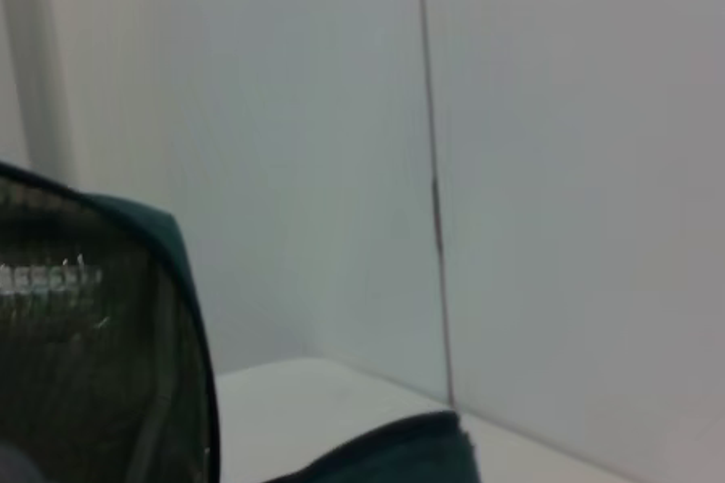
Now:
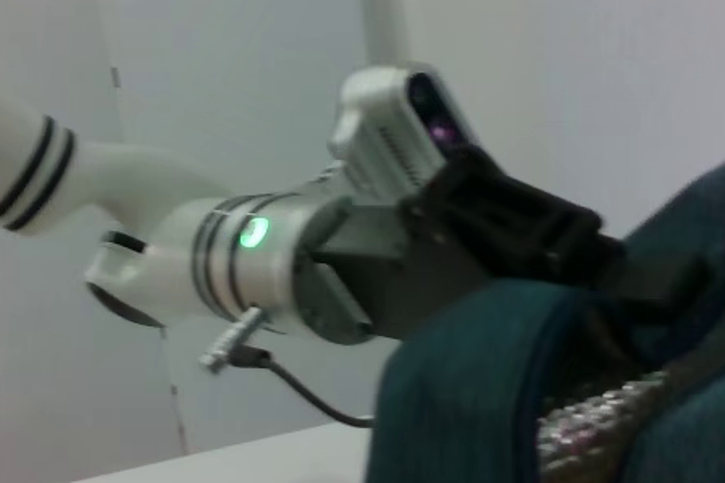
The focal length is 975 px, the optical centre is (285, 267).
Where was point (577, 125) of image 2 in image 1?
[195, 118]
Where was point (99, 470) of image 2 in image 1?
out of view
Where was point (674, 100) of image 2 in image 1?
[278, 108]
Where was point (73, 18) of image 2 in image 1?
out of view
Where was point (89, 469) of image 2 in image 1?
out of view
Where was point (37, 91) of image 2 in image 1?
out of view
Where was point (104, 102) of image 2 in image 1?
out of view
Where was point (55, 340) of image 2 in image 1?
out of view
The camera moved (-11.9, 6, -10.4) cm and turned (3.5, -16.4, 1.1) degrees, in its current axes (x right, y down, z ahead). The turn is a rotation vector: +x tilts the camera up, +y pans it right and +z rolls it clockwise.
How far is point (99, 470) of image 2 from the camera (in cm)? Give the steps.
Match in image 1: out of view, so can't triangulate
Depth by eye ≈ 162.5 cm
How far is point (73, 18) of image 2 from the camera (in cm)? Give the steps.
Match in image 1: out of view, so can't triangulate
Depth by eye ≈ 151.0 cm
